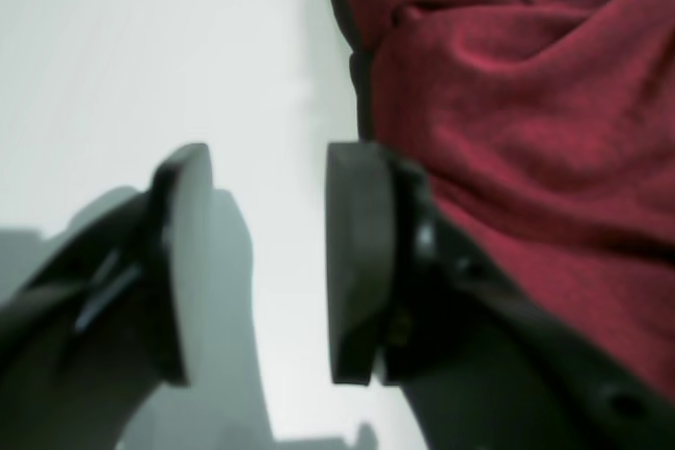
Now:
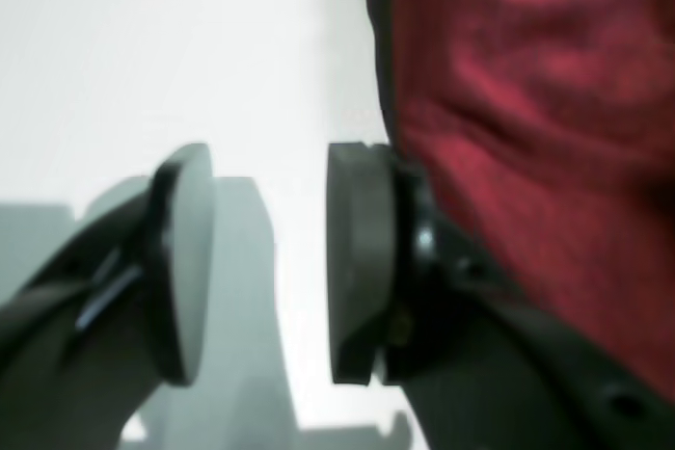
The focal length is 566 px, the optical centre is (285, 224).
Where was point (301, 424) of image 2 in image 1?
[276, 436]
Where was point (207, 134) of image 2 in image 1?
hidden
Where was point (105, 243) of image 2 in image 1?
on the gripper
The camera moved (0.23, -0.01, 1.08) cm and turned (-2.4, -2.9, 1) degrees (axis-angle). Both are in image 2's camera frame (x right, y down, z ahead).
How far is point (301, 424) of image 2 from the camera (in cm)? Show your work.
Same point in image 1: (276, 436)
Lens distortion: small
Corrected for the turn = (276, 436) rotated by (2.4, 2.9, -1) degrees = (308, 409)
Parallax in y = 409 − 424 = -15 px
Pixels from centre = 409 − 224 = 185 px
Depth = (focal length × move down − pixels from centre × move ahead) ÷ parallax = (566 × (-0.01) − 185 × 1.08) ÷ (-15) = (-5.66 − 199.8) ÷ (-15) = -205.46 ÷ (-15) = 13.7 cm
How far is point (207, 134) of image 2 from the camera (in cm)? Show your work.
Same point in image 1: hidden, so can't triangulate
Depth by eye ≈ 15.9 cm
